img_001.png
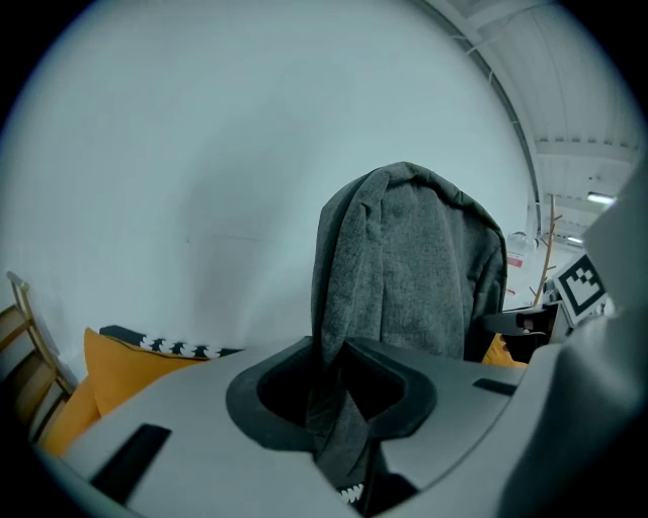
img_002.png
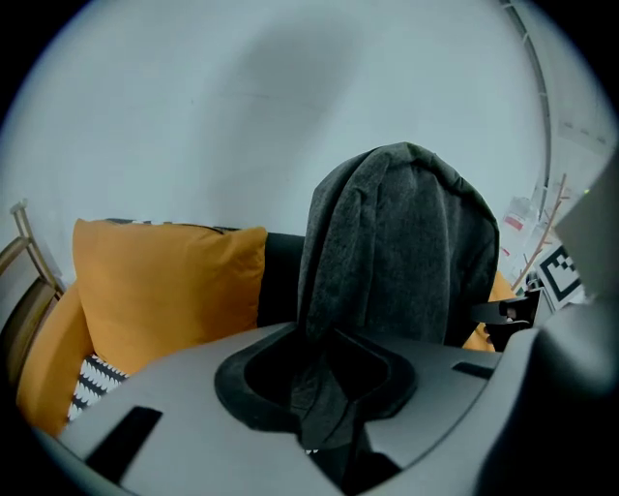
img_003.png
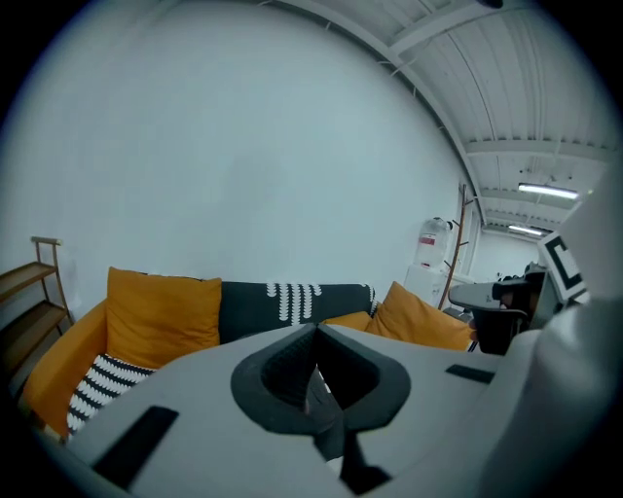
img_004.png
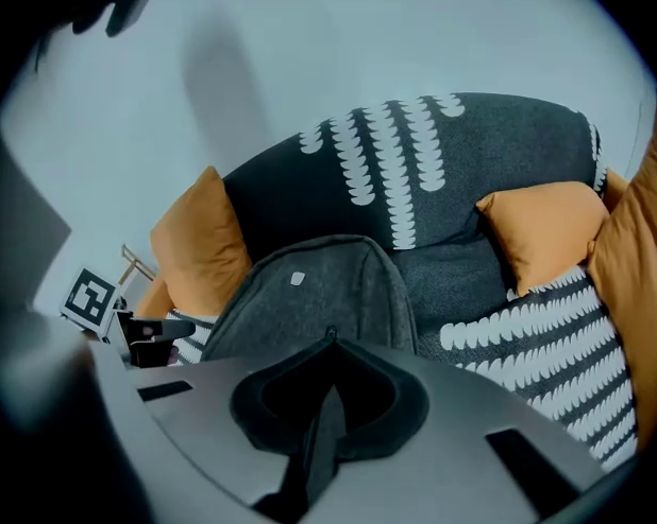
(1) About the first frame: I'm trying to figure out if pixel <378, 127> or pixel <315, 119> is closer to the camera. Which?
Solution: Closer: pixel <315, 119>
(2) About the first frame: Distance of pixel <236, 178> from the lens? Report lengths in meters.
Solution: Roughly 0.273m.
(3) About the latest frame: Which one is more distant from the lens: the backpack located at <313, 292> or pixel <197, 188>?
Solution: pixel <197, 188>
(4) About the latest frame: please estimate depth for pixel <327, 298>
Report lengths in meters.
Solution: Roughly 0.215m.
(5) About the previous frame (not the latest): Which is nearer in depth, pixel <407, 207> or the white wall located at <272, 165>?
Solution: The white wall located at <272, 165> is closer.
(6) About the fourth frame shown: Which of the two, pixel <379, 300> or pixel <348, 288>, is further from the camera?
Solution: I think pixel <348, 288>.
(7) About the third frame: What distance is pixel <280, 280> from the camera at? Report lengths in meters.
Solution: Around 0.771m.
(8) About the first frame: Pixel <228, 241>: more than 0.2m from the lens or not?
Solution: Yes
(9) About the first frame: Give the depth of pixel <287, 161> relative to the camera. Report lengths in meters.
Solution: I'd say 0.296m.
